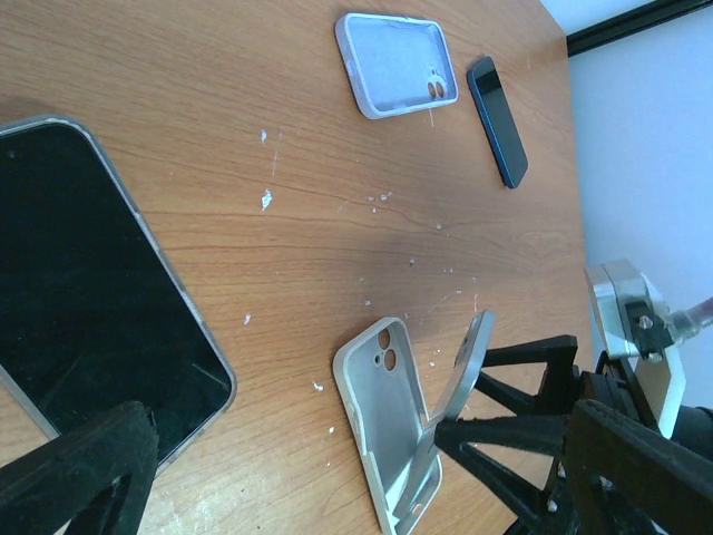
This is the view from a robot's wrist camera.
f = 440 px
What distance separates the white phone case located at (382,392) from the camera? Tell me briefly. Along the camera's viewing axis, the white phone case located at (382,392) is 12.6 inches out.
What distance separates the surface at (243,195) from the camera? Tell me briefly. Along the camera's viewing axis, the surface at (243,195) is 9.7 inches out.
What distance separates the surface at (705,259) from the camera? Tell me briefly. Along the camera's viewing axis, the surface at (705,259) is 27.0 inches out.
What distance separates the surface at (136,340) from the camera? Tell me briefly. Along the camera's viewing axis, the surface at (136,340) is 7.4 inches out.
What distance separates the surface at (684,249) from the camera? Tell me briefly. Along the camera's viewing axis, the surface at (684,249) is 27.6 inches out.
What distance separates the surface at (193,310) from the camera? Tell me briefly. Along the camera's viewing axis, the surface at (193,310) is 8.2 inches out.
